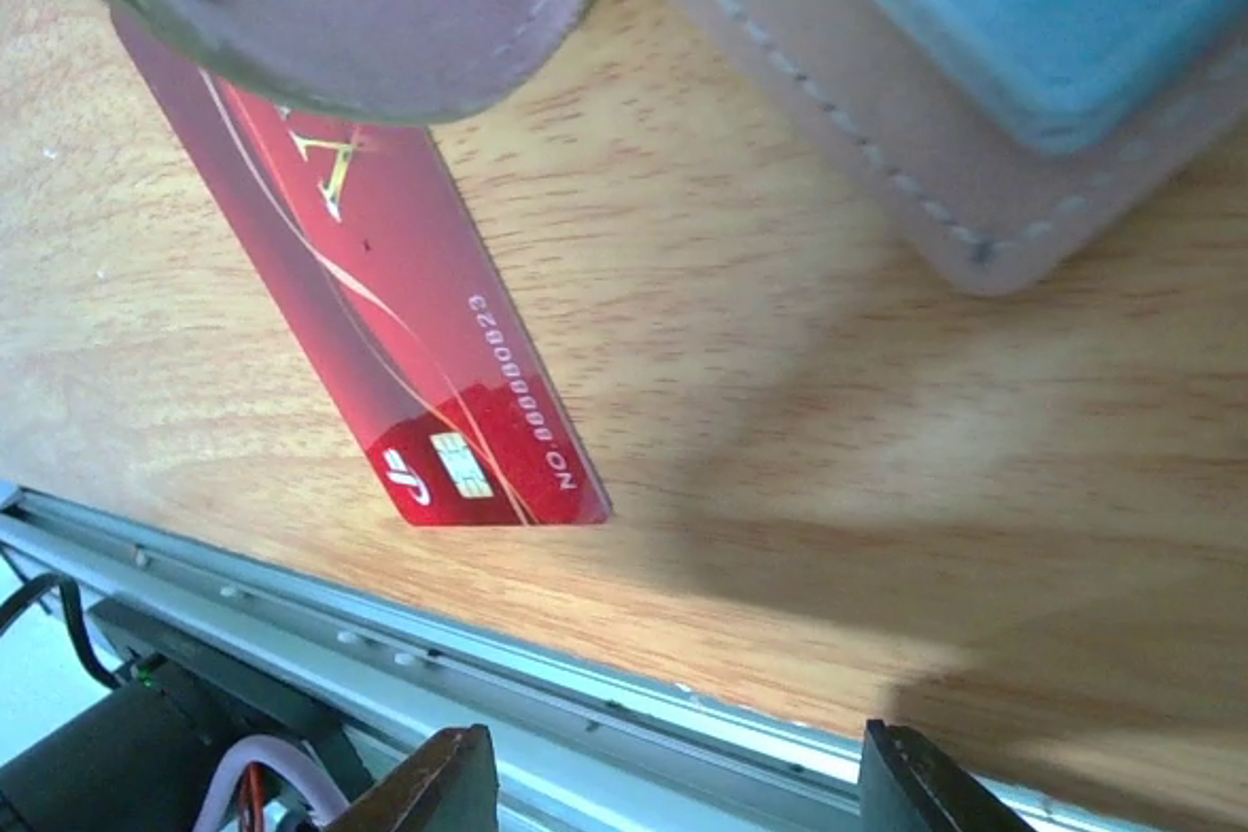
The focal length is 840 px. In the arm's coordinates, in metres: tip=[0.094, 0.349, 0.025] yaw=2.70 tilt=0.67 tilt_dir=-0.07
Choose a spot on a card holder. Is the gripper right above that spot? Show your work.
Card holder: pixel (998, 209)
Spot straight below the gripper: (762, 672)
Error right in the image ≈ 0.016 m
Error up in the image ≈ 0.064 m
Image right, in the arm's axes = (cos(yaw), sin(yaw)) = (cos(2.70), sin(2.70)) = (-0.904, 0.427)
Image up, in the arm's axes = (-sin(yaw), cos(yaw)) = (-0.427, -0.904)
Move = error right × image right + error up × image up = 0.016 × (-0.904, 0.427) + 0.064 × (-0.427, -0.904) = (-0.042, -0.051) m
Goal = tip + move = (0.094, 0.349) + (-0.042, -0.051) = (0.052, 0.298) m
Distance to move = √((-0.042)² + (-0.051)²) = 0.066 m
Lined up (within 0.02 m)? 0.066 ≥ 0.02, so no
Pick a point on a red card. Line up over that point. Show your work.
Red card: pixel (351, 219)
Spot straight below the gripper: (762, 672)
Error right in the image ≈ -0.065 m
Error up in the image ≈ 0.044 m
Image right, in the arm's axes = (cos(yaw), sin(yaw)) = (cos(2.70), sin(2.70)) = (-0.904, 0.427)
Image up, in the arm's axes = (-sin(yaw), cos(yaw)) = (-0.427, -0.904)
Move = error right × image right + error up × image up = -0.065 × (-0.904, 0.427) + 0.044 × (-0.427, -0.904) = (0.040, -0.068) m
Goal = tip + move = (0.094, 0.349) + (0.040, -0.068) = (0.134, 0.281) m
Distance to move = √(0.040² + (-0.068)²) = 0.079 m
Lined up already (within 0.02 m)? 0.079 ≥ 0.02, so no
